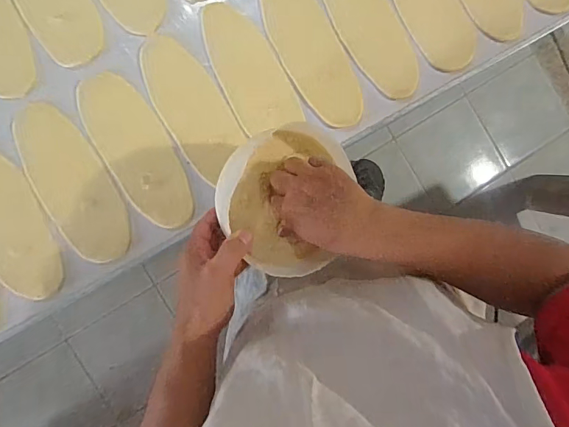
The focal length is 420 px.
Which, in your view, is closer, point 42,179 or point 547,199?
point 42,179

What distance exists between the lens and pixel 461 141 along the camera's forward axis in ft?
4.760

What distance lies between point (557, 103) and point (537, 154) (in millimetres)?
192

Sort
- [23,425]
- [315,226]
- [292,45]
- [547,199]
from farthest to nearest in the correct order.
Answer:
[23,425] > [547,199] > [292,45] > [315,226]

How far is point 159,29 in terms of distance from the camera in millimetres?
588

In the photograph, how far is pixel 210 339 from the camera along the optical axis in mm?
441

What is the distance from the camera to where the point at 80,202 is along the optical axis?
603mm

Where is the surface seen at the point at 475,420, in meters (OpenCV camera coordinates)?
(0.110, 0.118, 0.237)

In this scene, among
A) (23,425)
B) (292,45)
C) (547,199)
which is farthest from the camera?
(23,425)

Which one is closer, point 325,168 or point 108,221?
point 325,168

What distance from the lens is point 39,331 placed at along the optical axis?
149.8 cm

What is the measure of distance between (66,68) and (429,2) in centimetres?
52.1

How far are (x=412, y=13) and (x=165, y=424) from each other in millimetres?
606

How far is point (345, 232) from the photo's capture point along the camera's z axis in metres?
0.422

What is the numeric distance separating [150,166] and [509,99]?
52.23 inches

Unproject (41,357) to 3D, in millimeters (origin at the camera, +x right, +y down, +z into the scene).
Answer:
(-779, 462, 1519)

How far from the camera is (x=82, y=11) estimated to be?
1.930ft

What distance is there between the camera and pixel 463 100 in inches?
55.98

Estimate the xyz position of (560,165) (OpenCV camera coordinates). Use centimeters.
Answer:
(102.4, -17.8, 143.0)

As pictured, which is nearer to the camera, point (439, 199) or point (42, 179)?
point (42, 179)

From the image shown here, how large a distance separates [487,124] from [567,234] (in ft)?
1.530

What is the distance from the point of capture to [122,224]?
0.608m

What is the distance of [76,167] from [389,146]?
105.3cm
